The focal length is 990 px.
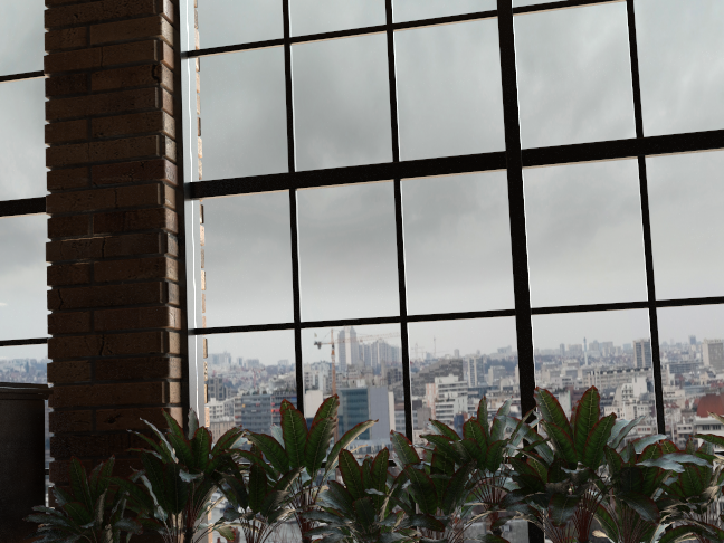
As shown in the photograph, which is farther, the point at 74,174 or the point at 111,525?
the point at 74,174

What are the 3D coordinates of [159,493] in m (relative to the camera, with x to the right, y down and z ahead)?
(-0.65, 0.71, 3.13)

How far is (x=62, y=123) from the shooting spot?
3.66 m

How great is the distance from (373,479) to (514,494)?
1.44 ft

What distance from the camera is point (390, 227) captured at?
359 cm

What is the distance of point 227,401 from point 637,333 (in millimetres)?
1461

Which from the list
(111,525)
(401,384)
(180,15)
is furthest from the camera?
(180,15)

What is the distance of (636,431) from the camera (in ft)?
11.0

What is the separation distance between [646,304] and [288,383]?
49.8 inches

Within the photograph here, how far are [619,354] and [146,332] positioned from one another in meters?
1.64

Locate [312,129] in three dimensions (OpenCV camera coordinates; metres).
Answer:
(-0.19, -0.53, 3.70)

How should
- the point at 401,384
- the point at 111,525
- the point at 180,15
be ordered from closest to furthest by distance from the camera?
the point at 111,525, the point at 401,384, the point at 180,15

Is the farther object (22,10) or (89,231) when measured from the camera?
(22,10)

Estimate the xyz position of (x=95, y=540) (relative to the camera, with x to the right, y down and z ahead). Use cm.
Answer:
(-85, 85, 307)

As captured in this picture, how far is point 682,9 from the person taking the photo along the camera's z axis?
3.51 meters

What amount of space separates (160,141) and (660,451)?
2011mm

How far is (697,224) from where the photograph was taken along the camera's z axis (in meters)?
3.40

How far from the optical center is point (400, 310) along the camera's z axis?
139 inches

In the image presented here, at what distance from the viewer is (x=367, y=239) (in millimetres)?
3602

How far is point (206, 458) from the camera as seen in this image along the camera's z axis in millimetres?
3136

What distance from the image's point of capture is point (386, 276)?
3.57 m

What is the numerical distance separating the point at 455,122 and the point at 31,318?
5.86 ft
